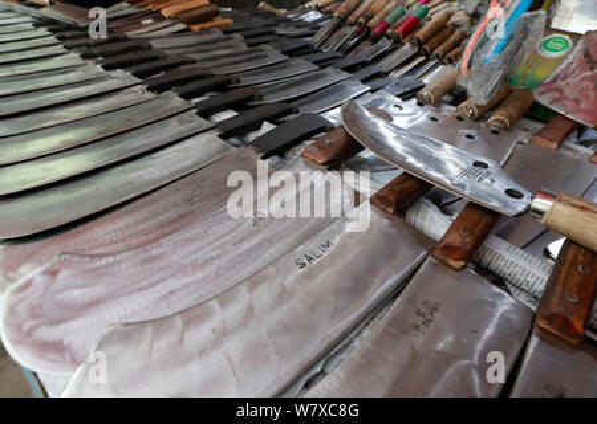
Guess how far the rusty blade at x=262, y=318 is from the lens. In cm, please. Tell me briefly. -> Estimated at 28.7 centimeters.
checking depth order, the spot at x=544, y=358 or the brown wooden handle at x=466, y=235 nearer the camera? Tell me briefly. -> Should be the spot at x=544, y=358.
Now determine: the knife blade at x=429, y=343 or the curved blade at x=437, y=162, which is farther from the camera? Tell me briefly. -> It's the curved blade.
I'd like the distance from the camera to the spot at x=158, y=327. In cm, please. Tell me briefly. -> It's about 27.8 centimeters away.
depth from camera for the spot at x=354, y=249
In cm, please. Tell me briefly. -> Somewhere near 33.0 centimeters.
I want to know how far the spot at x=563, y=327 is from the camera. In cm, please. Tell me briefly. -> It's 27.7 centimeters away.
